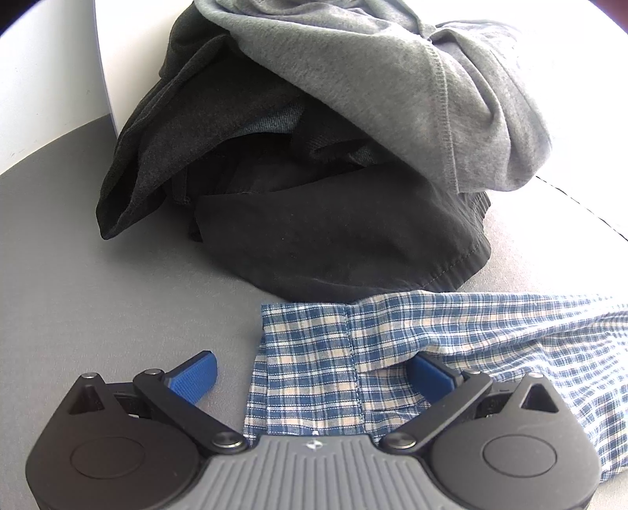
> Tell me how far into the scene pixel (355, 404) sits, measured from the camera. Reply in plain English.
Close to 12.9 cm.
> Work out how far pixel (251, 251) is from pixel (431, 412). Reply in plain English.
Looks like 14.7 cm.
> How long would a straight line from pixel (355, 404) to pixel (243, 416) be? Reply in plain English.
Roughly 5.6 cm.
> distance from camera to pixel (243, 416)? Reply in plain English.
13.5 cm, roughly.
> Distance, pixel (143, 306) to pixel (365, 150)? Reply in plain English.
My estimate is 17.8 cm.
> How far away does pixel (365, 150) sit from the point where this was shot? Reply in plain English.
About 16.4 cm.
